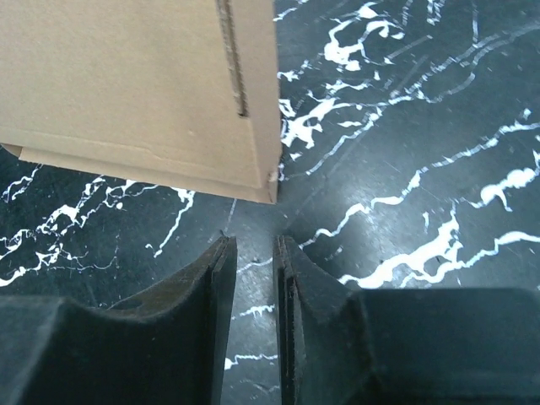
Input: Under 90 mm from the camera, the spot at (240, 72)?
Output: Nope
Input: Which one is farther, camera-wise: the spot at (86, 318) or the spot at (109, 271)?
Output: spot at (109, 271)
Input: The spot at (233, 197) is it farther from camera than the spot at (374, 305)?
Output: Yep
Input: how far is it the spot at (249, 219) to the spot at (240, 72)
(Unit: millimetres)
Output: 99
